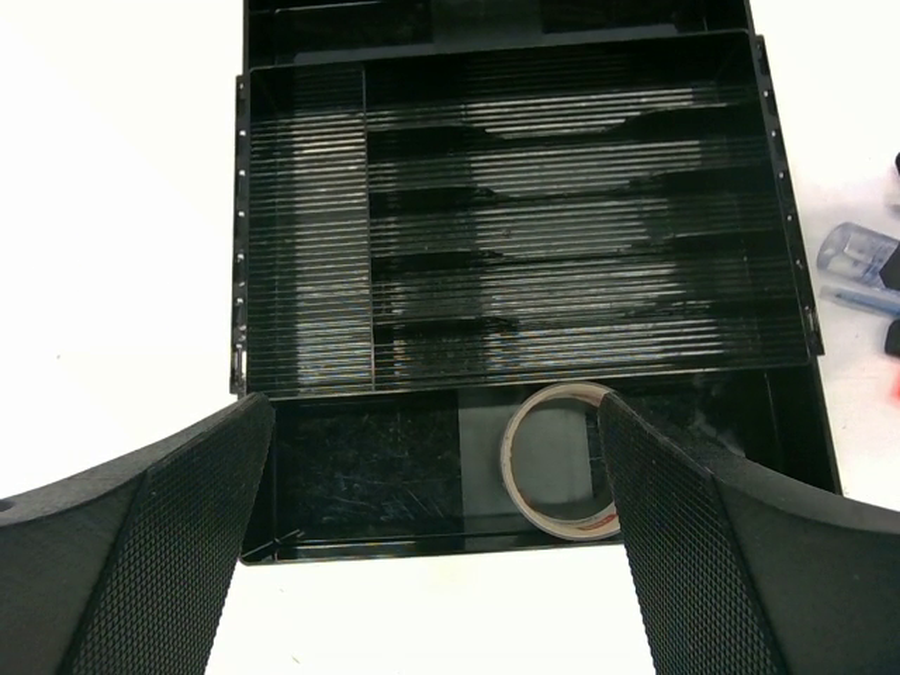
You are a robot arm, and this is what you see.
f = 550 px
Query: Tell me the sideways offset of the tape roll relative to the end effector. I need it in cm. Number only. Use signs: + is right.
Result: 8.0
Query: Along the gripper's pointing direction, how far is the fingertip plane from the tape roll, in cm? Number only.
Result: 3.9
